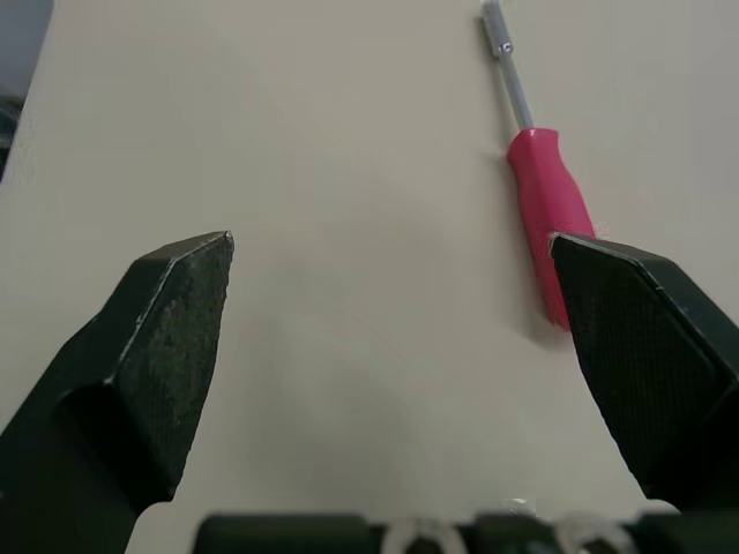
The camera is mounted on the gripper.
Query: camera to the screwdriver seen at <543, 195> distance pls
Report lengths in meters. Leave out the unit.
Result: 0.180
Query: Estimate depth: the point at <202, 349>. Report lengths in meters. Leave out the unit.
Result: 0.079
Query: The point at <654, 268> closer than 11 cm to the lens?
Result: Yes.
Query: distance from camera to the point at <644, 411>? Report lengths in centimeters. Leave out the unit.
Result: 6.7
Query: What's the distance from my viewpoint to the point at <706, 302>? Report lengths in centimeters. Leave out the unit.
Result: 6.2
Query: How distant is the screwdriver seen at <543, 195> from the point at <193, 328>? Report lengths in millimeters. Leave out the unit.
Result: 150
